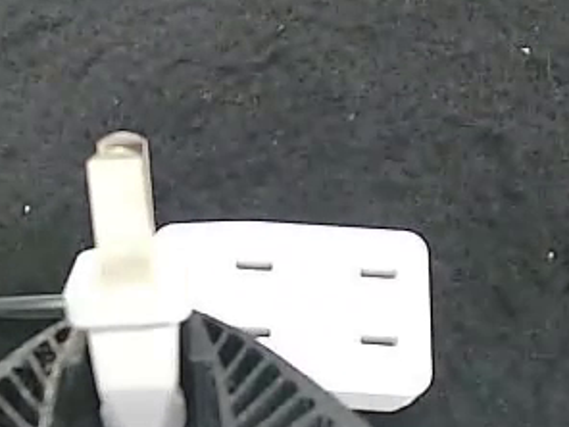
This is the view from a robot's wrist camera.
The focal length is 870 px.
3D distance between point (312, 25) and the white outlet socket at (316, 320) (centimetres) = 7
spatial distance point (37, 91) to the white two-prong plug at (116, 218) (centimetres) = 7
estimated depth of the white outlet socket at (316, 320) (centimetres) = 15
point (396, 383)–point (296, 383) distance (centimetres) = 4
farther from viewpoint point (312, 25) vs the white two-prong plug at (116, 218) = point (312, 25)
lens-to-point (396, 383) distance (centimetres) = 15
